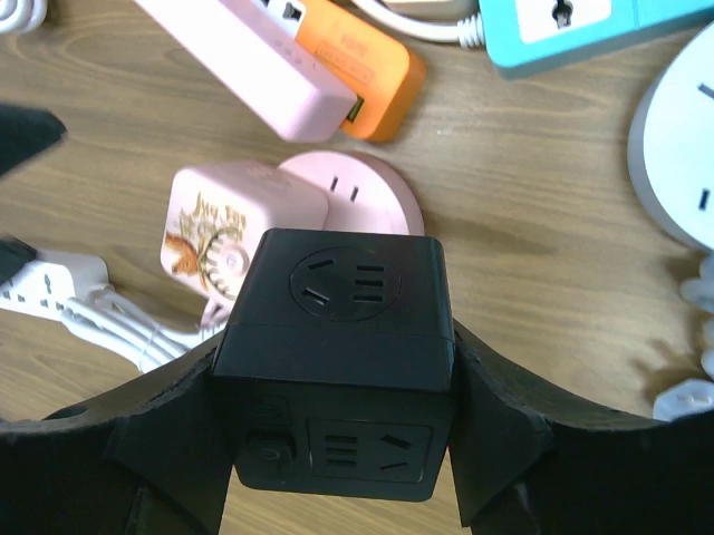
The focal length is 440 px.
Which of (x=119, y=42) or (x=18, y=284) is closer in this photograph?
(x=119, y=42)

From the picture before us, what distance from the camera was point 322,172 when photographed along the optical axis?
0.23 m

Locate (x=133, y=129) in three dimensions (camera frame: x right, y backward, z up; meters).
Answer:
(-0.163, -0.315, 0.102)

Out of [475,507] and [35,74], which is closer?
[475,507]

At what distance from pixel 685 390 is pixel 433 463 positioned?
159 millimetres

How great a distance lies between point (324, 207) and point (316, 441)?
0.14 m

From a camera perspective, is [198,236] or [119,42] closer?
[198,236]

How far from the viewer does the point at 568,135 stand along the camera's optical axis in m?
0.21

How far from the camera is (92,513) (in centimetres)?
6.3

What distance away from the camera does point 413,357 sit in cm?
10.4

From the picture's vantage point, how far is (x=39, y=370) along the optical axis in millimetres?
441

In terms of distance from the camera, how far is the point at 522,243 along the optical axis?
230mm

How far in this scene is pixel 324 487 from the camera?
128 mm

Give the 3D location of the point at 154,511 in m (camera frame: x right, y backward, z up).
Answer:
(-0.037, -0.079, -0.044)

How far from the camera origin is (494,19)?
18.4 cm

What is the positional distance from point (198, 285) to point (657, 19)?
218 mm

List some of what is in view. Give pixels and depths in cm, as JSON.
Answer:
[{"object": "black cube socket", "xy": [340, 357], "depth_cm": 10.4}]

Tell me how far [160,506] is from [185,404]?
20 mm
